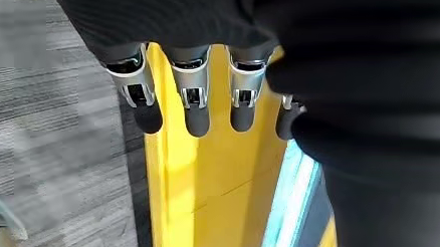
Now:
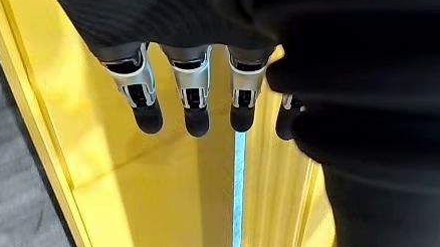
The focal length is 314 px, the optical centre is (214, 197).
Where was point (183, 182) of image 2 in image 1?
[234, 217]
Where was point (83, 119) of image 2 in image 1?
[185, 181]
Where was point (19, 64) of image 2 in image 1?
[161, 153]
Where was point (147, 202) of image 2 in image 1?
[208, 232]
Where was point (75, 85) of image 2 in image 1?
[187, 161]
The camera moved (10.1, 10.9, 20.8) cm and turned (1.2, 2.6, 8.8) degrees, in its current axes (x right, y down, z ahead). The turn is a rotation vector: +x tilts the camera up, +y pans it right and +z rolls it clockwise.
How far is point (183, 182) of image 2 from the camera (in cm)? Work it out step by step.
In image 1: (234, 217)
Lens distortion: small
With the camera's turn undone = (234, 217) rotated by (-1.2, -2.6, -8.8) degrees = (223, 221)
Parallax in x = 223 - 183 = 40 px
Pixels from centre = 223 - 214 = 9 px
Depth = (focal length × move right - pixels from centre × move ahead) / parallax = (314 × 10.1 - 9 × 20.8) / 40 = (3171.4 - 187.2) / 40 = 2984.2 / 40 = 74.6 cm
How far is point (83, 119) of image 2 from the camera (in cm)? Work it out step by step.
In image 1: (185, 181)
Lens distortion: small
With the camera's turn undone = (185, 181) rotated by (-1.2, -2.6, -8.8) degrees = (169, 193)
Parallax in x = 169 - 83 = 86 px
Pixels from centre = 169 - 214 = -45 px
Depth = (focal length × move right - pixels from centre × move ahead) / parallax = (314 × 10.1 - (-45) × 20.8) / 86 = (3171.4 - (-936)) / 86 = 4107.4 / 86 = 47.8 cm
